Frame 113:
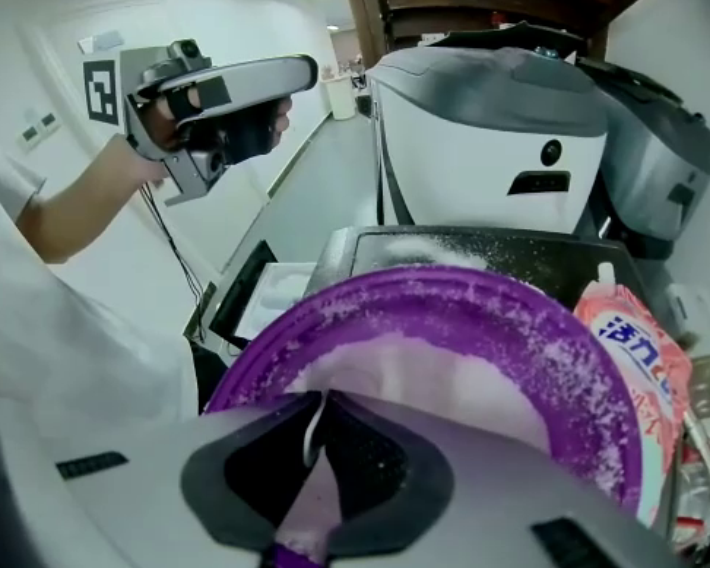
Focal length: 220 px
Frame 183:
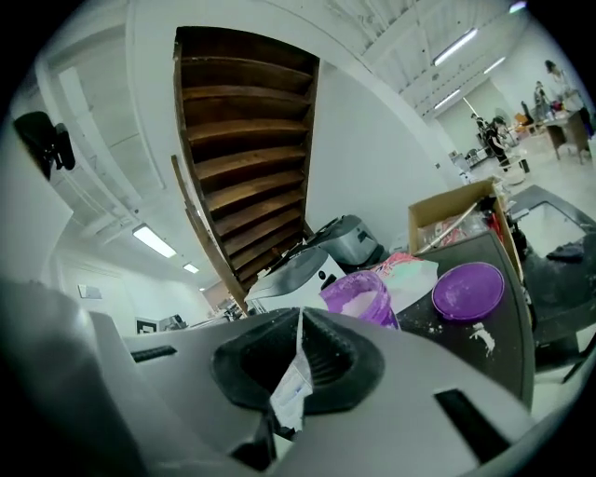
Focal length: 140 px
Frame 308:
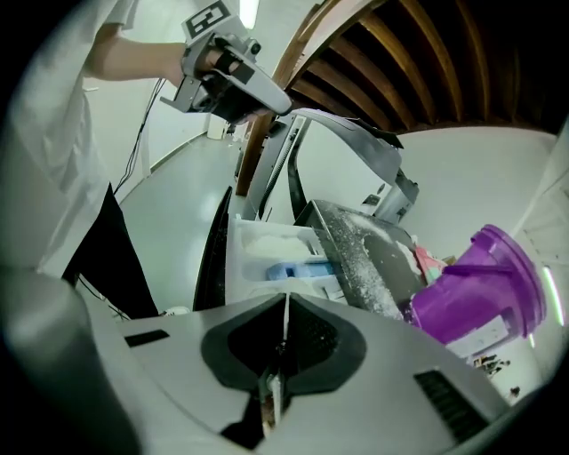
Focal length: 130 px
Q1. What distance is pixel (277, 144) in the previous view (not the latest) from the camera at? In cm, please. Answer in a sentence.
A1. Pixel (277, 144) in the previous view (not the latest) sits 127.1 cm from the camera.

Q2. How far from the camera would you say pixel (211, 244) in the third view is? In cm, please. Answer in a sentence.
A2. The distance from the camera to pixel (211, 244) in the third view is 12.3 cm.

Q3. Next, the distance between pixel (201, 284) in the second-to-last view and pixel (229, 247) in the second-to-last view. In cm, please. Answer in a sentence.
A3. The distance from pixel (201, 284) in the second-to-last view to pixel (229, 247) in the second-to-last view is 339.4 cm.

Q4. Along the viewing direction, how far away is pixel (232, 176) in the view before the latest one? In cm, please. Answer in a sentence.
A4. The camera sees pixel (232, 176) in the view before the latest one at a depth of 108.0 cm.

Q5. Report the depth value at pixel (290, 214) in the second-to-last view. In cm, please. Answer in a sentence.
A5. Pixel (290, 214) in the second-to-last view is at a depth of 195.4 cm.

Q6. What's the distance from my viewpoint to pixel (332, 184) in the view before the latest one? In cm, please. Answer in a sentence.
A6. The camera is separated from pixel (332, 184) in the view before the latest one by 154.7 cm.

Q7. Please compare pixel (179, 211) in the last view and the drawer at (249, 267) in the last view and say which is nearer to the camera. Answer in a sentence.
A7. When pixel (179, 211) in the last view and the drawer at (249, 267) in the last view are compared by distance to the camera, the closer is the drawer at (249, 267) in the last view.

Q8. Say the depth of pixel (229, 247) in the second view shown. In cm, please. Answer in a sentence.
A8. The distance from the camera to pixel (229, 247) in the second view shown is 144.8 cm.

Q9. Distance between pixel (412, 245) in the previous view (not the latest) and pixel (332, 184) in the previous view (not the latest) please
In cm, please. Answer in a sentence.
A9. The actual distance between pixel (412, 245) in the previous view (not the latest) and pixel (332, 184) in the previous view (not the latest) is close to 112.1 cm.

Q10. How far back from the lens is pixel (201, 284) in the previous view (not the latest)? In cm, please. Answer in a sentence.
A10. Pixel (201, 284) in the previous view (not the latest) sits 363.7 cm from the camera.

